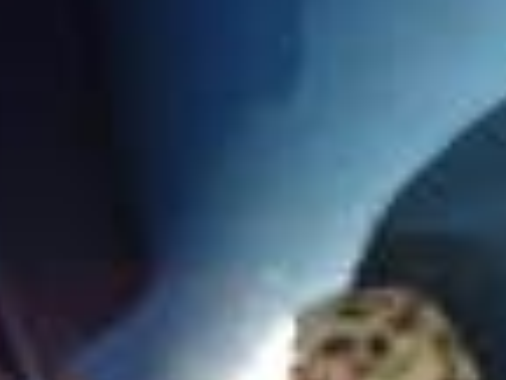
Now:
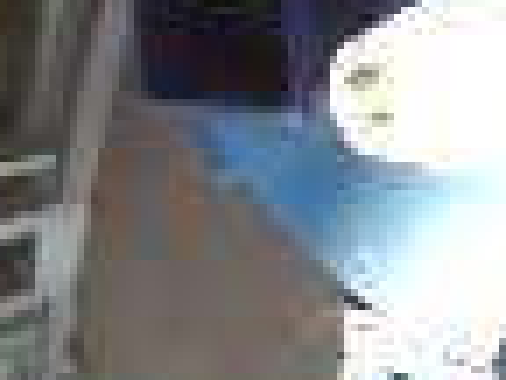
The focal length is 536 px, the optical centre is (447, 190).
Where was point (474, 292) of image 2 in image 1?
out of view
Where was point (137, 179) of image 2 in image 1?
hidden
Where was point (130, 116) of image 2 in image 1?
hidden
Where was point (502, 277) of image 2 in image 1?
out of view
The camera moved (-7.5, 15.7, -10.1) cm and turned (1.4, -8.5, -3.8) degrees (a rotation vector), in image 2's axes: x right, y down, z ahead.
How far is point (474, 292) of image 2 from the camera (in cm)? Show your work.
In image 1: out of view, so can't triangulate
Depth ≈ 44.0 cm
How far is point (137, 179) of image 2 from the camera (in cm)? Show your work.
In image 1: hidden, so can't triangulate
Depth ≈ 217.9 cm
